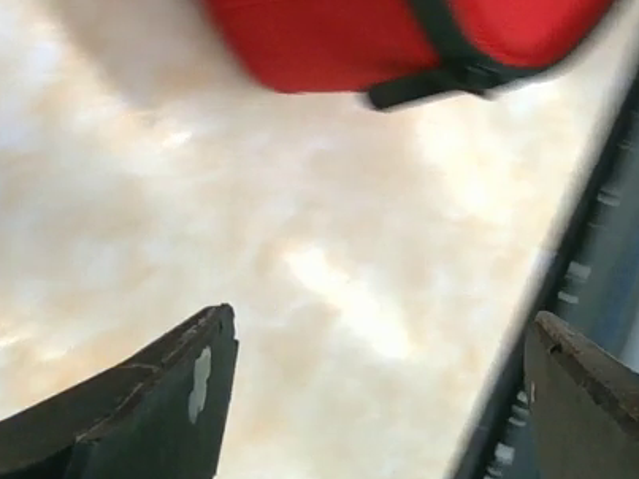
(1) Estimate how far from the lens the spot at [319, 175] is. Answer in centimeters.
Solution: 26.6 centimeters
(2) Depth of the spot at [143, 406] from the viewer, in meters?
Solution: 0.096 meters
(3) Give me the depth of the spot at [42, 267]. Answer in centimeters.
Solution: 19.7 centimeters
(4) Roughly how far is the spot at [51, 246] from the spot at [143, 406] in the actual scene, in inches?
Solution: 4.6 inches
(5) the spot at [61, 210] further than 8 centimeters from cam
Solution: yes
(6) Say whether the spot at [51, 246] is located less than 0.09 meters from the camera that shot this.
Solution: no
